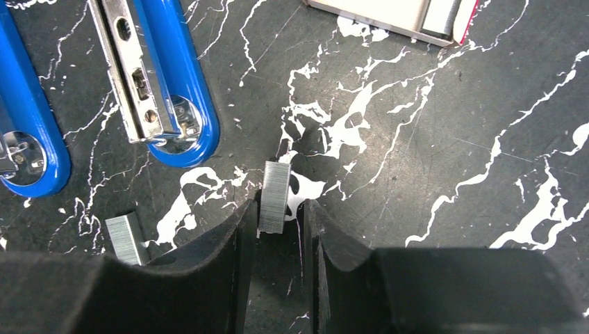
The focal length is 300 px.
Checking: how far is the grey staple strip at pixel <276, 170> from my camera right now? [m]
0.147
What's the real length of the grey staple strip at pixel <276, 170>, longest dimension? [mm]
35
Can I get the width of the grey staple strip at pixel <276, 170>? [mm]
13
